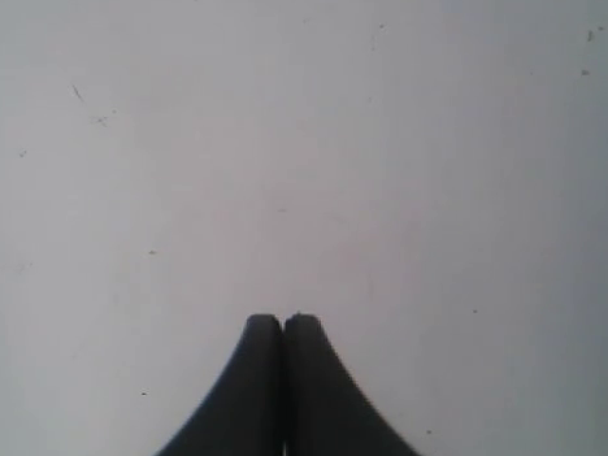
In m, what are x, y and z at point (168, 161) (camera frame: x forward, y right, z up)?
(0.279, -0.060, 0.029)

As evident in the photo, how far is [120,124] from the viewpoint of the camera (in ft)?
0.910

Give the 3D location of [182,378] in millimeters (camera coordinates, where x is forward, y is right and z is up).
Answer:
(283, -53, -66)

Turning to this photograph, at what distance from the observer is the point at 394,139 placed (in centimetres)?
28.5

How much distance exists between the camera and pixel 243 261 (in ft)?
0.927

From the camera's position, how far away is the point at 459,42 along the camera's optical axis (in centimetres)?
28.6

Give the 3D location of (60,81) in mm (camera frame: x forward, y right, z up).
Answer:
(275, -107, 65)

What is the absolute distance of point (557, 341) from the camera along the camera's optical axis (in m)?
0.291

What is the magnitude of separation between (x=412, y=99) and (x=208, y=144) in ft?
0.305

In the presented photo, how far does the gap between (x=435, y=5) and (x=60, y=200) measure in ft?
0.615

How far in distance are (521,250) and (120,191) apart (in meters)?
0.179

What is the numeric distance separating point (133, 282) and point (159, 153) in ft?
0.189

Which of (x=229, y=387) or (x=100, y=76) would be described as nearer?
(x=229, y=387)

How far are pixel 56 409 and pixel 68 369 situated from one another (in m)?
0.018

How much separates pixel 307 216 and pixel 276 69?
0.220ft

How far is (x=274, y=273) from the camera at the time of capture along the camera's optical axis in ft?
0.931

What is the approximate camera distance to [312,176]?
0.930 ft

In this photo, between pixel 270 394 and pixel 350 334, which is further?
pixel 350 334

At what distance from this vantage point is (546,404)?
292mm

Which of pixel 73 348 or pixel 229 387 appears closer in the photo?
pixel 229 387

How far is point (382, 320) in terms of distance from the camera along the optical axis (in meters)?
0.287
